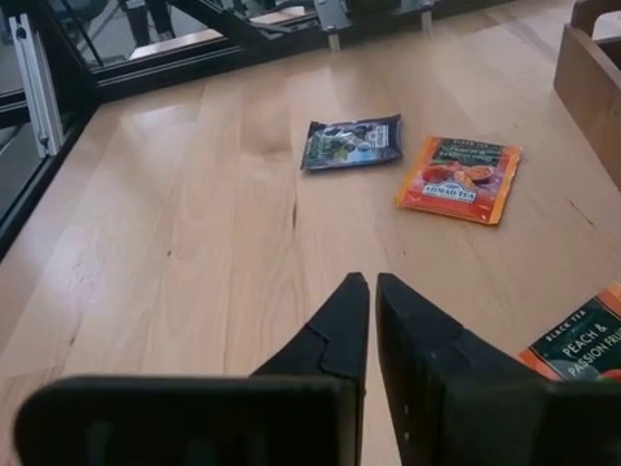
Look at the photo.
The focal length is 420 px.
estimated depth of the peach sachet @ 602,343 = 0.173 meters
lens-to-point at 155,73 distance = 0.501 meters
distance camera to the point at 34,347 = 0.252 meters
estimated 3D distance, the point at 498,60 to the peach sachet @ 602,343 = 0.293 meters
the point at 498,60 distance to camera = 0.376 meters
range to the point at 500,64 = 0.371 meters
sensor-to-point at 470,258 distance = 0.225 meters
